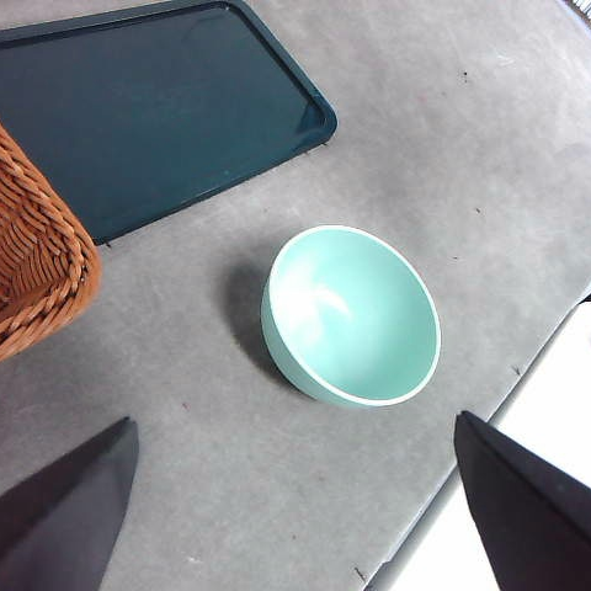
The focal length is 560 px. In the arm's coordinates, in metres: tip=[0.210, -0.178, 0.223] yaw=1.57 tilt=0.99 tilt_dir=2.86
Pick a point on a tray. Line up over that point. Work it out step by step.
Tray: at (131, 111)
Going straight down, the gripper lands at: (145, 560)
Error right in the picture: about -0.055 m
Error up in the picture: about 0.283 m
Picture right, in the arm's axes = (cos(yaw), sin(yaw)) = (cos(1.57), sin(1.57)) = (0.001, 1.000)
Picture up, in the arm's axes = (-sin(yaw), cos(yaw)) = (-1.000, 0.001)
Move = error right * picture right + error up * picture up = -0.055 * (0.001, 1.000) + 0.283 * (-1.000, 0.001) = (-0.283, -0.055) m
New position = tip + move = (0.210, -0.178) + (-0.283, -0.055) = (-0.073, -0.233) m
Distance to move = sqrt((-0.283)^2 + (-0.055)^2) = 0.288 m
Lined up to begin with (within 0.02 m)? 0.288 >= 0.02, so no
